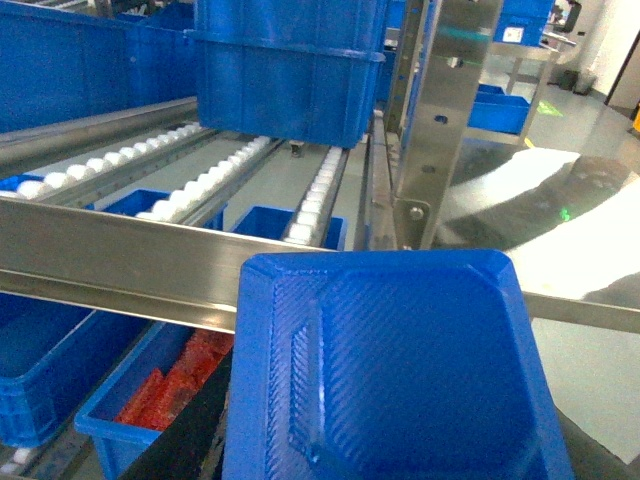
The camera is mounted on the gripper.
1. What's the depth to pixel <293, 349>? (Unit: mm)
64 mm
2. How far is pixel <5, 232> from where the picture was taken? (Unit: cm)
34.2 cm
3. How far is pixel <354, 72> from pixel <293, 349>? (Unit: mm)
710 mm
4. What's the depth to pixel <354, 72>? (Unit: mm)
694 mm
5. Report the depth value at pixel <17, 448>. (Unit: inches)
28.1 in
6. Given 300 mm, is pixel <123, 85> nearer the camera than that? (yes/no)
No
